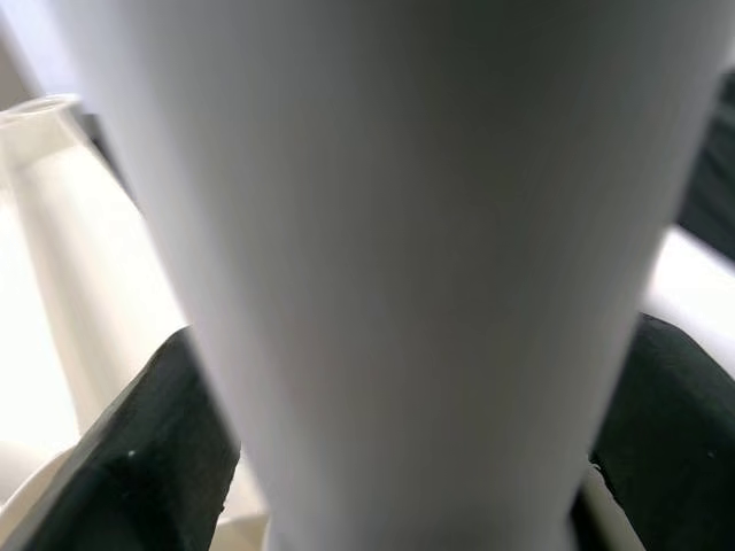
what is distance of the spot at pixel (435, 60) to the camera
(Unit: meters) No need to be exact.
0.04 meters
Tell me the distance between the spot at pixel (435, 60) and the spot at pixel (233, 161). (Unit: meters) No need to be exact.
0.02 meters
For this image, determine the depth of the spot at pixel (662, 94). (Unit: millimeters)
46 millimeters
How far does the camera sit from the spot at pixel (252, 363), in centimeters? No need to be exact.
6 centimeters
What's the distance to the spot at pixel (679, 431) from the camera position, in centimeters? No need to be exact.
6 centimeters
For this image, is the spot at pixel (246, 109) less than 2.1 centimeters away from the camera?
No
